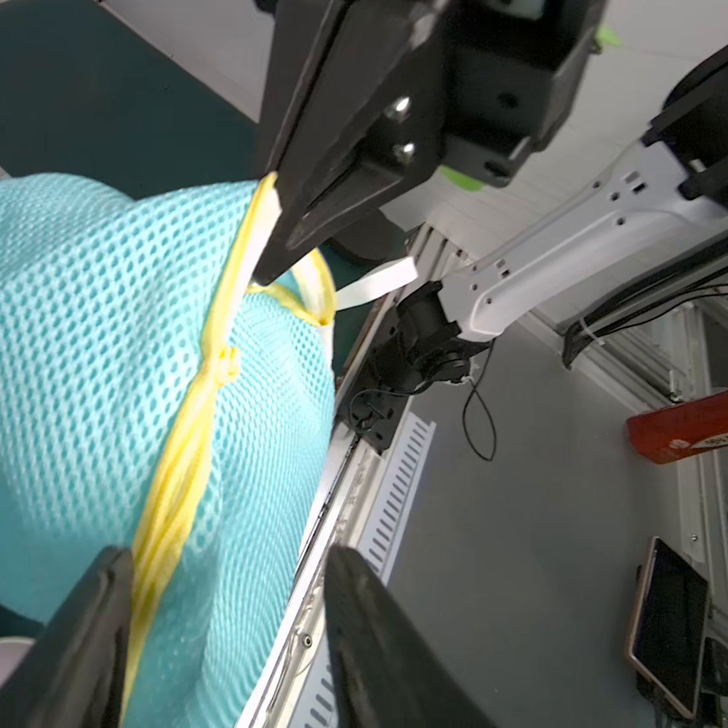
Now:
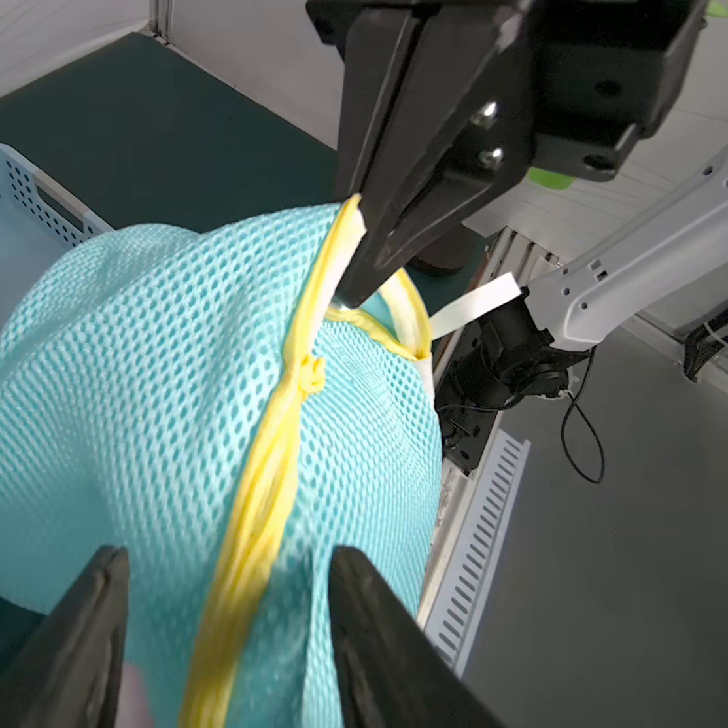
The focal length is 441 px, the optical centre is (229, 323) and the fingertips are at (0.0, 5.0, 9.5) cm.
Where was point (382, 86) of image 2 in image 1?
[305, 65]
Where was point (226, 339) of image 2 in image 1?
[143, 329]
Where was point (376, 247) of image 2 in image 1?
[289, 227]
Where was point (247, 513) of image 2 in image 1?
[163, 498]
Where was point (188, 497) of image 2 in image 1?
[105, 487]
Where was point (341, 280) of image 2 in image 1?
[257, 264]
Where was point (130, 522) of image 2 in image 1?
[42, 511]
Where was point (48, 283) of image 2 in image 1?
out of view
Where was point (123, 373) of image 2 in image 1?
[30, 358]
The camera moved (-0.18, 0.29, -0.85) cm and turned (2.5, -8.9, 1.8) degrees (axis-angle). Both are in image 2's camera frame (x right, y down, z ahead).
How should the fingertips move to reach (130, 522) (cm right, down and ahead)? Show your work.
In image 1: (42, 511)
Lens distortion: small
Without the rotation = (42, 511) rotated by (-2.5, 8.9, -1.8) degrees = (122, 529)
Shift in x = 122 − 130 = -8 px, too small to triangulate
Estimated depth ≈ 10.3 cm
Right of the camera ≈ -2.3 cm
Down from the camera ≈ 4.4 cm
Offset = (right, down, depth) − fingertips = (-2.3, 4.4, 10.3) − (0.0, 5.0, 9.5) = (-2.3, -0.6, 0.8) cm
If I closed now, would that point be between the fingertips? maybe
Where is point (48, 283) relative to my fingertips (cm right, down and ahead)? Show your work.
In image 1: out of view, so can't triangulate
Estimated depth ≈ 14.6 cm
Right of the camera = (x − centre x) × depth / focal length = (48 − 229) × 14.6 / 441 = -6.0 cm
Down from the camera = (y − centre y) × depth / focal length = (283 − 323) × 14.6 / 441 = -1.3 cm
Offset = (right, down, depth) − fingertips = (-6.0, -1.3, 14.6) − (0.0, 5.0, 9.5) = (-6.0, -6.3, 5.1) cm
If I closed now, would that point be between the fingertips? no
